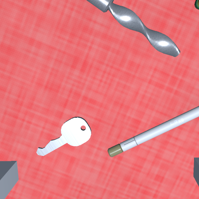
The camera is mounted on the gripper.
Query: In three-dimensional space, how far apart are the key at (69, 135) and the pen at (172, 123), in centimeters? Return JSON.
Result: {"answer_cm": 7.7}
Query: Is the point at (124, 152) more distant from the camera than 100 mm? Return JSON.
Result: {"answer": true}
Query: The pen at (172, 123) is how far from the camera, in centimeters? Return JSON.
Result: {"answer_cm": 20.0}
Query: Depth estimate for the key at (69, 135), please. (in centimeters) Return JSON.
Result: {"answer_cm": 21.0}
